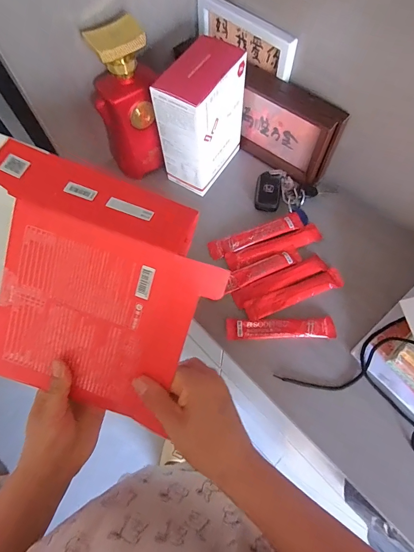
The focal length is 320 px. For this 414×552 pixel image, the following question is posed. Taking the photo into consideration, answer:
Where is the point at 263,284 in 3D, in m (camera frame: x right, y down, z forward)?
(0.082, 0.012, 0.464)

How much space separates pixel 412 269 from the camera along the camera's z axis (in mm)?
480

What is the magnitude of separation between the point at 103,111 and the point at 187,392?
39.5 cm

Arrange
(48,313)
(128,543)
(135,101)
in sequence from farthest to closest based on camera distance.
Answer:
(135,101)
(48,313)
(128,543)

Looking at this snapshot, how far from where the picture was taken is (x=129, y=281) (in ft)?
0.950

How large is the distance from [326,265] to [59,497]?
430 mm

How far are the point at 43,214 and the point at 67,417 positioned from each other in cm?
19.6

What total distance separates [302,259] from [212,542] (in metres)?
0.349

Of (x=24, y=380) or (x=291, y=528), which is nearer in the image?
(x=291, y=528)

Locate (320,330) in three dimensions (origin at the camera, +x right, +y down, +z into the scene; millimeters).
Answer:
(152, 73, 435)

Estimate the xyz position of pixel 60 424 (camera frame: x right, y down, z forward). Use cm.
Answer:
(-14.0, 14.3, 30.9)

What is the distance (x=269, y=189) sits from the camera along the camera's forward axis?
20.39 inches

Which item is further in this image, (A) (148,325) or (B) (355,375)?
(B) (355,375)

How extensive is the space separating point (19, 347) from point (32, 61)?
0.336 metres

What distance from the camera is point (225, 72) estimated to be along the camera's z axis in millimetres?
402

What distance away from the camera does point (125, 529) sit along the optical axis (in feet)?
0.844

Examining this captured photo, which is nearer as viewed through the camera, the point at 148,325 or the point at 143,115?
the point at 148,325

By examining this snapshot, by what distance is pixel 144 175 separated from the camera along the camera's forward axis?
1.824 feet

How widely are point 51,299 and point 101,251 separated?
0.236 feet

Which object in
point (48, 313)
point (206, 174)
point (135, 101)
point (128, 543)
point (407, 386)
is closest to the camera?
point (128, 543)

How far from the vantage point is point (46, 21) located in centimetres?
36.8

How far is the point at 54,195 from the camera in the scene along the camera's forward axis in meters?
0.302

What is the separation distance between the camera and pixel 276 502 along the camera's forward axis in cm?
26.8
